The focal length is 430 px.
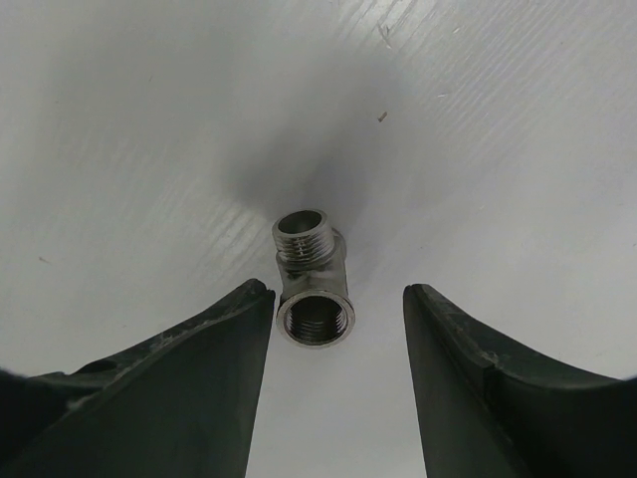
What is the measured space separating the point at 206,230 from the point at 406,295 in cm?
8.0

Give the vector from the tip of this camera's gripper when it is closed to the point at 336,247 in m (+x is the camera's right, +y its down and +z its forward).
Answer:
(0.000, -0.015, 0.000)

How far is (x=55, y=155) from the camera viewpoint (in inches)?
5.98

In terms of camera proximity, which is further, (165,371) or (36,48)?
(36,48)

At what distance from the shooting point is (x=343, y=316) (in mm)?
141

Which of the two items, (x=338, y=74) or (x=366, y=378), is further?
(x=366, y=378)

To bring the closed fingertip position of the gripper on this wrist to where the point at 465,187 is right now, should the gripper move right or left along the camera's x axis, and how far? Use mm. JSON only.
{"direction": "right", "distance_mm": 51}

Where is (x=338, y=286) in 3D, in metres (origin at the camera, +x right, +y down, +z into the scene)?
(0.007, 0.015, 0.138)

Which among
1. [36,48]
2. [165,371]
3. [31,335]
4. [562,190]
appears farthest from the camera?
[31,335]

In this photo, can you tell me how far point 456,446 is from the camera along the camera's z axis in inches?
3.26

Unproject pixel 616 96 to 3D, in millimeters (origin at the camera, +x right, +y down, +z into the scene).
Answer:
(107, -51, 147)

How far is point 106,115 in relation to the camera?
0.145 meters

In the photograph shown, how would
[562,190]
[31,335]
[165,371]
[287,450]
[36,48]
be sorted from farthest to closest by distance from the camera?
[287,450] → [31,335] → [562,190] → [36,48] → [165,371]

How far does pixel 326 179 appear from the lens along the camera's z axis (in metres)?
0.159

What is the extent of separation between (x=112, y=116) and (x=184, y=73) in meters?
0.029

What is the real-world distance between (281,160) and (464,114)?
0.220ft

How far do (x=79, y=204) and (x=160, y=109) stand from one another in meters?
0.050

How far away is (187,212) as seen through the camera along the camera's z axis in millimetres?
165

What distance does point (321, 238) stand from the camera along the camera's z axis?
138 millimetres

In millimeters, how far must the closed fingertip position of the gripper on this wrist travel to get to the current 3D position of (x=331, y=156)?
48

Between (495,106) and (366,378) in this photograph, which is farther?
(366,378)

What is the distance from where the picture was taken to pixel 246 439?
0.390 feet

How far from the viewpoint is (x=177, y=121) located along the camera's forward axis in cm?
14.7

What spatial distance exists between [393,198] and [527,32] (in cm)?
7.1

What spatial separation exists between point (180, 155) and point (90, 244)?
5.3 cm

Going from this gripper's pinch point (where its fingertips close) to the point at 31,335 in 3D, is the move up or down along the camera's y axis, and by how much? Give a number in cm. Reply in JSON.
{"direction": "down", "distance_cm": 2.4}

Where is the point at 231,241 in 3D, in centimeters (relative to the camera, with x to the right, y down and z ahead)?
(-3.4, 0.1, 17.2)
